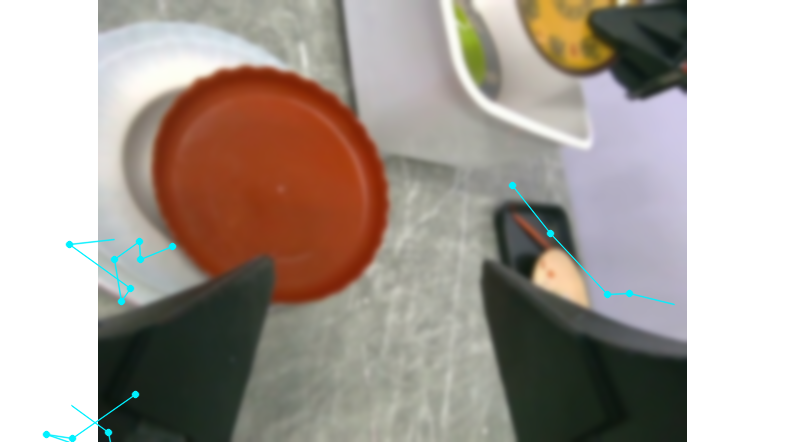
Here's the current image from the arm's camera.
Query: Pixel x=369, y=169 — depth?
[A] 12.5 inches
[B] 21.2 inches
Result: [A]
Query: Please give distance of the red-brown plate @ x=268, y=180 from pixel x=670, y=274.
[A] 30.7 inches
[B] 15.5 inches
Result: [A]
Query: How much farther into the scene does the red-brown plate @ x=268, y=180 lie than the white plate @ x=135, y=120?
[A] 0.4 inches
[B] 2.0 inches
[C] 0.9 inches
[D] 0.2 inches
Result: [B]
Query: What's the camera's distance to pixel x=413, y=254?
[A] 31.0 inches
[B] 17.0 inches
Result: [B]
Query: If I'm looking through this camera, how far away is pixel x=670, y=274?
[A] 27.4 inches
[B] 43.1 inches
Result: [A]
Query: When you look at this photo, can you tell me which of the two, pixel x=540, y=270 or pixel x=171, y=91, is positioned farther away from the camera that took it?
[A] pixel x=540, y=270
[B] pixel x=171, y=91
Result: [A]
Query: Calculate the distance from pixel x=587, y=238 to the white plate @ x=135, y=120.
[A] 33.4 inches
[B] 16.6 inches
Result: [A]
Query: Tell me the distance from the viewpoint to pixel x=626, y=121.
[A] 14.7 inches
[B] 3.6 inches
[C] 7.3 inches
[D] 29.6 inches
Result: [D]
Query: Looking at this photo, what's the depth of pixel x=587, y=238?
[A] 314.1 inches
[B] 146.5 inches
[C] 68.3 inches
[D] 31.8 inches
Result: [D]
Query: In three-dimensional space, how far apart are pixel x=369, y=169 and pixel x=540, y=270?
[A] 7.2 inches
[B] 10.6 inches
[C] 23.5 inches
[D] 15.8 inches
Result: [D]
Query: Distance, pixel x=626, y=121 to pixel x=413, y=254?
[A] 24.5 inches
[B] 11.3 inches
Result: [A]
